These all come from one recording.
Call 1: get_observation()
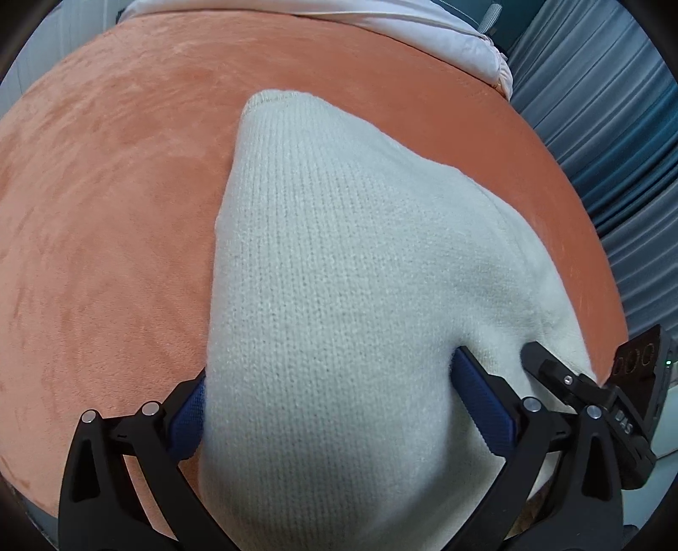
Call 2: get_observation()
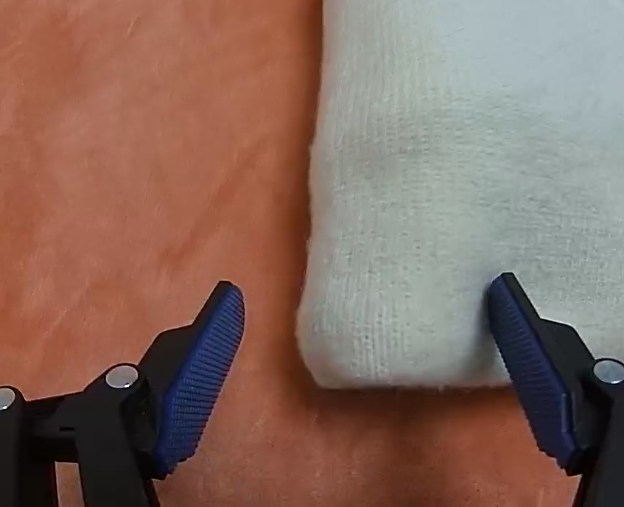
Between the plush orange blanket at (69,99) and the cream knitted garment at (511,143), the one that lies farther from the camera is the plush orange blanket.
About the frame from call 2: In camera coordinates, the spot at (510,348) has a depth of 10.3 cm.
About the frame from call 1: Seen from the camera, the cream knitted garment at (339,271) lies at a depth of 9.6 cm.
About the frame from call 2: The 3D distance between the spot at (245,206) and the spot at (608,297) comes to 13.5 cm.
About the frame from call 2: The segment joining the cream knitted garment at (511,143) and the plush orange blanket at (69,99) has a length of 18.3 cm.
